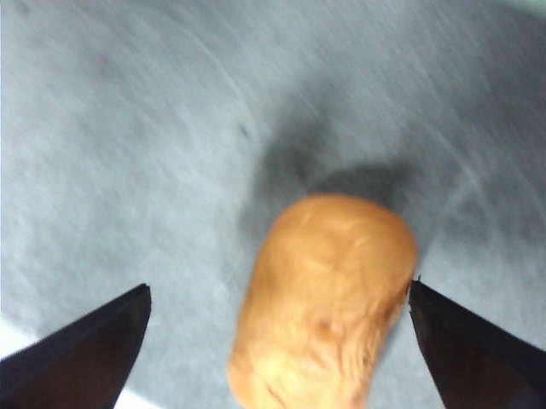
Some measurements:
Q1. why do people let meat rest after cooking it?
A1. resting helps the meat hold on to its juices when you cut it.

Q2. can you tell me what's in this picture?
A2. a rounded orange-brown thing, maybe a potato, sits on a grey surface between two dark gripper fingers, with a bit of something pale green at the top right corner.

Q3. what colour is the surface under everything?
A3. grey

Q4. Tell me which of the spot at (444, 208) and the spot at (275, 339) sits nearer to the lens.
A4. the spot at (275, 339)

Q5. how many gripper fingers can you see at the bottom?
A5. two

Q6. How much further away from here is the spot at (107, 127) than the orange-brown potato at (323, 300) in millimetres?
A6. 54 mm

Q7. What depth does the camera see the spot at (110, 129) at in millimetres?
A7. 163 mm

